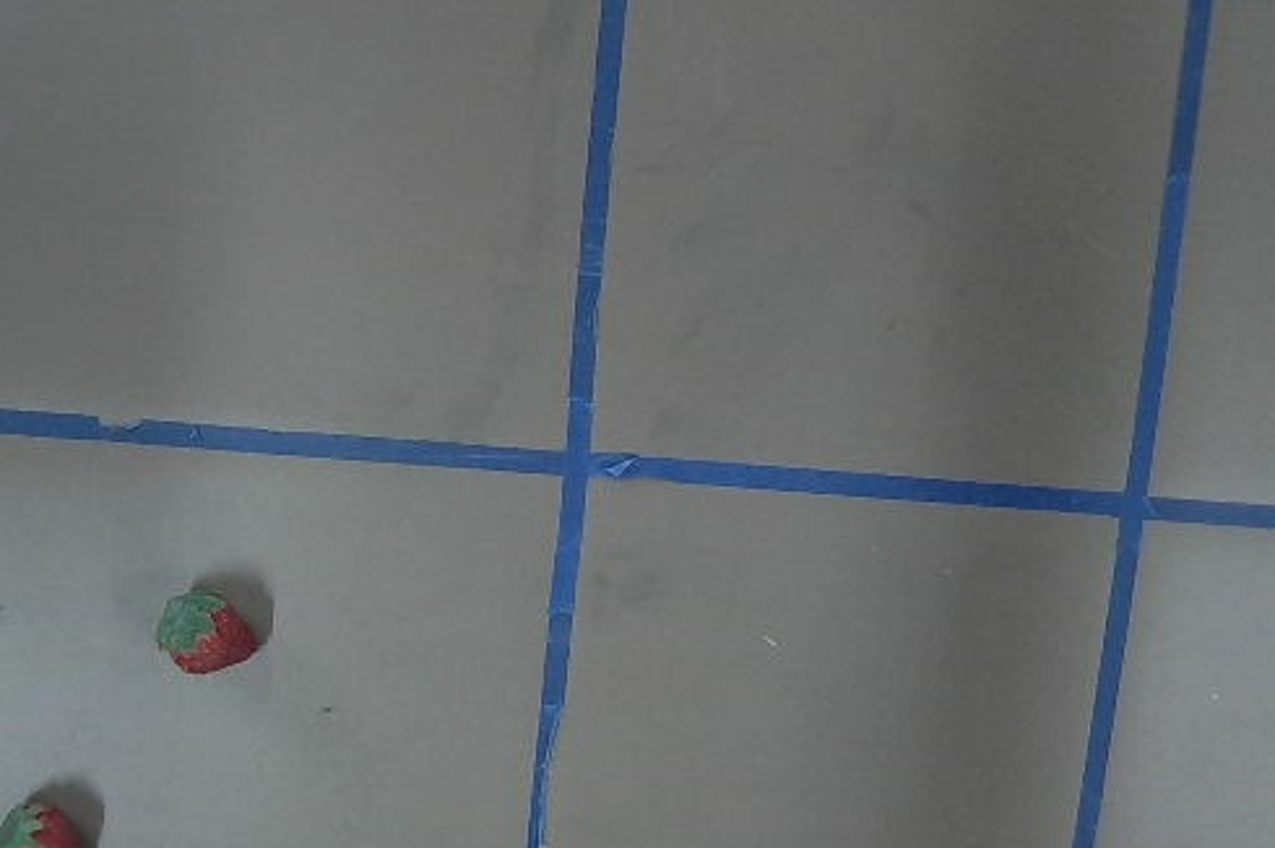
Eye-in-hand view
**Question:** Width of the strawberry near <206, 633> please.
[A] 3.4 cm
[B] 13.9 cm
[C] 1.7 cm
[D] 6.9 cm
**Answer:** [A] 3.4 cm

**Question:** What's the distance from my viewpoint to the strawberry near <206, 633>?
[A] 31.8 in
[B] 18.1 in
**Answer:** [B] 18.1 in

